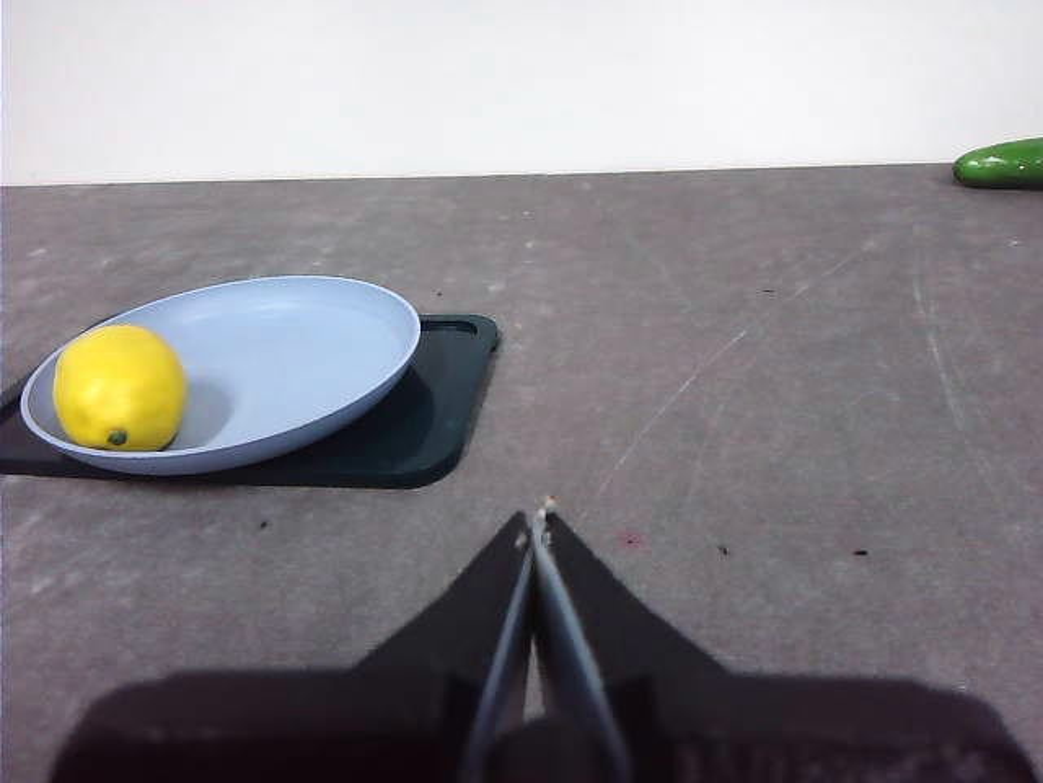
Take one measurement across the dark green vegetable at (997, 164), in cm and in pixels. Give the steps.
Physical size ≈ 3.8 cm
Edge pixels: (997, 144), (997, 188)
Size in the image = 188 − 144 = 44 px
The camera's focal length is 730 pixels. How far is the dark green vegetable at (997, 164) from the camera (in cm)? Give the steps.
Distance from the camera = focal length × physical size / size in the image = 730 × 3.8 / 44 = 63.0 cm
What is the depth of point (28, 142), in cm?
80.0
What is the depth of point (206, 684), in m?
0.057
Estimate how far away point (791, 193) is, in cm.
66.9
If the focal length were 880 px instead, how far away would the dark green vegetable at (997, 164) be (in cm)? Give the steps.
Distance from the camera = focal length × physical size / size in the image = 880 × 3.8 / 44 = 76.0 cm
